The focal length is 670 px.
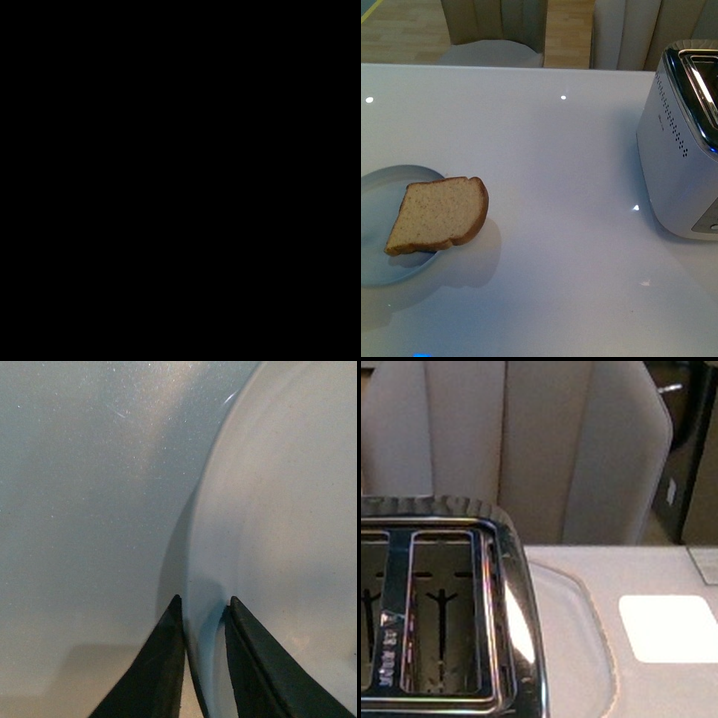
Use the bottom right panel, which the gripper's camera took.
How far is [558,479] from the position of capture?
1186 millimetres

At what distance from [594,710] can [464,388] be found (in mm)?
671

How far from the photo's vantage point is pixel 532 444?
45.63 inches

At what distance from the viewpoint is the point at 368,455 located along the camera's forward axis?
1040mm

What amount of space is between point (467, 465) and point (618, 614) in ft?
1.754

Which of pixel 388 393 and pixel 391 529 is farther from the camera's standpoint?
pixel 388 393

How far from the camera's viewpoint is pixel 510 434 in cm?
115.2

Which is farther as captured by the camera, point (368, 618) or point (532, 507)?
point (532, 507)

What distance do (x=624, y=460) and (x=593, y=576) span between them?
1.352 ft

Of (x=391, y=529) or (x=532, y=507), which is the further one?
(x=532, y=507)

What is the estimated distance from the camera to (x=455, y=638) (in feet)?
1.561

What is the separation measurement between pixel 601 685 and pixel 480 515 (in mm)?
230

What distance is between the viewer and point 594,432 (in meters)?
1.132

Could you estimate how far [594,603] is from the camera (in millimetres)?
705

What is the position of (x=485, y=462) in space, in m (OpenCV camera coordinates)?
(-0.094, -0.133, 1.160)

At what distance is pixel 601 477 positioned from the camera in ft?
3.769

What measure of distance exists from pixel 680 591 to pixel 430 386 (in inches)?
21.96

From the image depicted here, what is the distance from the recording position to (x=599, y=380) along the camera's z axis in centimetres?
110.2

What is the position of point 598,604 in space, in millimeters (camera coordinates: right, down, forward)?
(57, 67, 704)

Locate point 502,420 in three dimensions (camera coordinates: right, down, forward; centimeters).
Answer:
(-6.4, -20.1, 114.2)

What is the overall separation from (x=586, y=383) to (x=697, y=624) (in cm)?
54.3
